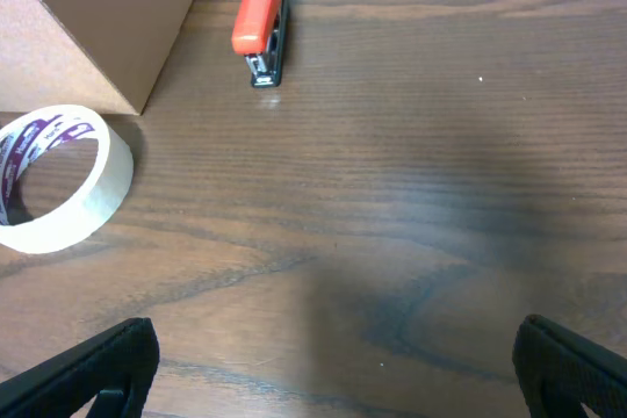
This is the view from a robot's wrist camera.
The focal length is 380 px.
After a 10 centimetres push forward along its pointing axis, is the end effector still shy of the white tape roll at (41, 175)? Answer yes or no.

Yes

What's the lateral misalignment of the white tape roll at (41, 175) relative to the jaws (cm)? A rough figure will do. Write numbers in words.

Left: nineteen centimetres

